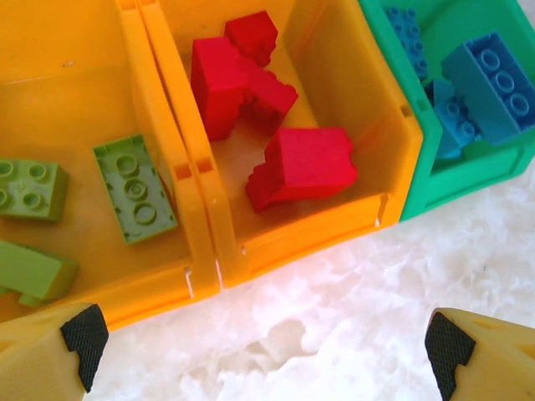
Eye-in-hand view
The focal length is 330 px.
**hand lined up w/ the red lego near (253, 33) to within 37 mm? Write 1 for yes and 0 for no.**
0

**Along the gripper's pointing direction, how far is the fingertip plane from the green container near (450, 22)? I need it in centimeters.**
About 22.4 cm.

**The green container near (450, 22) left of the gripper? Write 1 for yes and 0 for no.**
0

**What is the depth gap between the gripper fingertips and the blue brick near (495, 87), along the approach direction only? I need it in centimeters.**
About 13.5 cm, forward only.

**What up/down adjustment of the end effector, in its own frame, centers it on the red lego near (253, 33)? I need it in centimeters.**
The up/down offset of the red lego near (253, 33) from the tool axis, in the gripper's frame, is 7.8 cm up.

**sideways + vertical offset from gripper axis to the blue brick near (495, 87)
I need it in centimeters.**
The alignment correction needed for the blue brick near (495, 87) in the gripper frame is 13.7 cm to the right and 4.9 cm up.

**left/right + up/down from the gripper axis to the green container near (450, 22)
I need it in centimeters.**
It's 14.5 cm to the right and 8.7 cm up.

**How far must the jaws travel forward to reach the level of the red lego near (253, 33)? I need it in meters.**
0.179 m forward.

